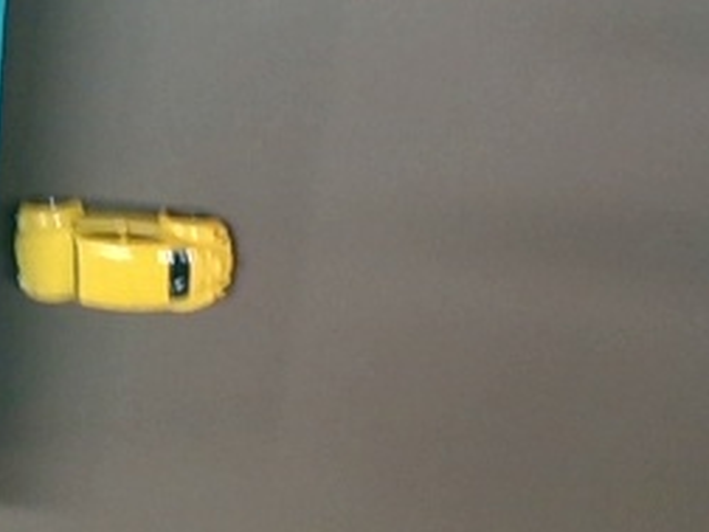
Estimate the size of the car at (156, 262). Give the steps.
Actual size ≈ 10.8 cm
Edges: (15, 248), (236, 271)
Size in pixels = √((236 - 15)² + (271 - 248)²) = 222 px
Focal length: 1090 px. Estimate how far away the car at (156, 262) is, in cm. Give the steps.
Distance = focal length × actual size / size in pixels = 1090 × 10.8 / 222 = 53.0 cm
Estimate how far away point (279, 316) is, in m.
0.556
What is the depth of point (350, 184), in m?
0.534
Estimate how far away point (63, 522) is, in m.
0.596
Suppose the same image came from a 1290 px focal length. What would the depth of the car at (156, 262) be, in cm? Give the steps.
Distance = focal length × actual size / size in pixels = 1290 × 10.8 / 222 = 62.8 cm
